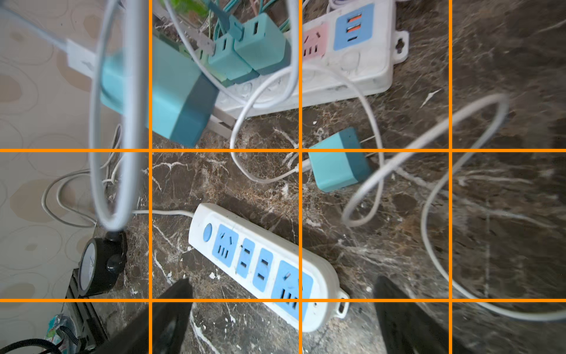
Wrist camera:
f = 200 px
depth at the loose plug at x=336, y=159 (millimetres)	157
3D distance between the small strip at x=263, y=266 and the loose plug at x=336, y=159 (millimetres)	114
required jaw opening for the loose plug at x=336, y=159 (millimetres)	42
